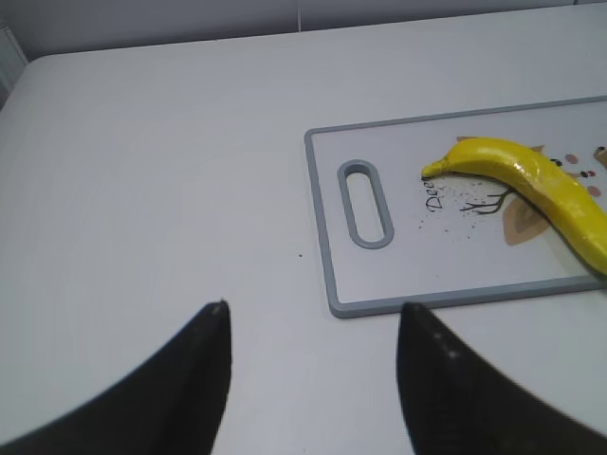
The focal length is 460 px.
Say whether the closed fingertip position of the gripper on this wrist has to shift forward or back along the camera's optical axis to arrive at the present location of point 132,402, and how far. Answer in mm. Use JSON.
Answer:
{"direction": "back", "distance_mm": 46}

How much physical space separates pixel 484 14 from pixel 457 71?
0.141 meters

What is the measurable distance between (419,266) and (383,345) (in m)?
0.076

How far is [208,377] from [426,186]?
38.2 centimetres

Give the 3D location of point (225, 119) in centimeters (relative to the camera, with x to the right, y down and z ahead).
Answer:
(-9.4, -10.9, 54.2)

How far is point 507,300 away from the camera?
37.4 cm

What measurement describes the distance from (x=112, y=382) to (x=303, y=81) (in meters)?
0.395

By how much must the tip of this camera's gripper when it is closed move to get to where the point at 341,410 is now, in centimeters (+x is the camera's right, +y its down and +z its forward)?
(2.3, 10.6, 20.9)

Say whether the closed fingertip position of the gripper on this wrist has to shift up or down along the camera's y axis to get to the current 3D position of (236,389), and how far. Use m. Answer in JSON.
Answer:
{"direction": "down", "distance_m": 0.097}

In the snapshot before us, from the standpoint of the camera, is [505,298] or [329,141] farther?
[329,141]

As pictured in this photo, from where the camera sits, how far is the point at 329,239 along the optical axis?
419 millimetres

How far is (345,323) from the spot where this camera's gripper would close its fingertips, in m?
0.258

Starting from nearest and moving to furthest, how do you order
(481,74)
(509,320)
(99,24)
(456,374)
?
(456,374), (509,320), (481,74), (99,24)

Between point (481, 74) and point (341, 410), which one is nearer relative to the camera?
point (341, 410)

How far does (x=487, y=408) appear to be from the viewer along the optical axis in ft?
0.240

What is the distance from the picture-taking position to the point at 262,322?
14.82 inches

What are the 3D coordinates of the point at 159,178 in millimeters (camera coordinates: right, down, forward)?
(-153, -37, 489)

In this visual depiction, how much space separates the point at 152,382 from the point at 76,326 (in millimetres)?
351

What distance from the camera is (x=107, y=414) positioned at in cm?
7.0

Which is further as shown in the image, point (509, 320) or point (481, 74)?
point (481, 74)

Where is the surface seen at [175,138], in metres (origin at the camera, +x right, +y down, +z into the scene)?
(-0.147, -0.085, 0.527)

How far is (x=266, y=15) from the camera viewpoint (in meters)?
0.654

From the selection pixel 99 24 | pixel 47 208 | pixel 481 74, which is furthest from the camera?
pixel 99 24

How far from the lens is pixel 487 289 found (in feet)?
1.232

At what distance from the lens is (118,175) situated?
19.49 inches

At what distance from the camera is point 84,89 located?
600 mm

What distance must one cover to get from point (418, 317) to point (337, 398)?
0.827 feet
